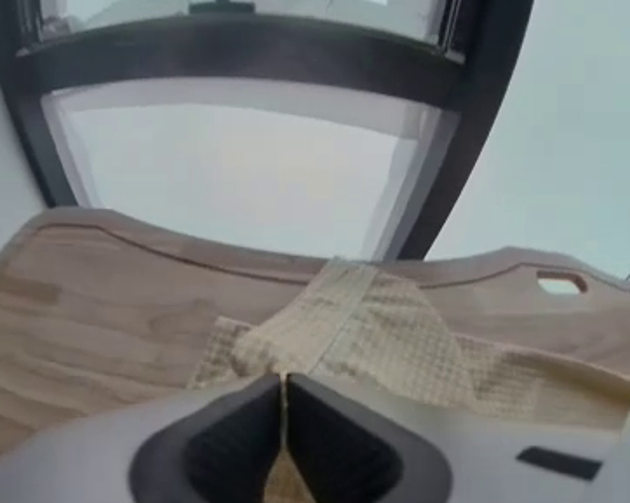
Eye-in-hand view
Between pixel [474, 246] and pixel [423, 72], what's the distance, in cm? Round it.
It comes to 58 cm.
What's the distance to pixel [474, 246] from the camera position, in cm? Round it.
78 cm, roughly.
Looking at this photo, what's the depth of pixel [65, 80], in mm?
Around 328 mm.
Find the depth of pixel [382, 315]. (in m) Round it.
Estimated at 0.21 m.
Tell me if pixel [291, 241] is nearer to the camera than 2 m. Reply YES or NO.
YES.
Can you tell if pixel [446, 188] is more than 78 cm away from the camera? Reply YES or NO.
NO.
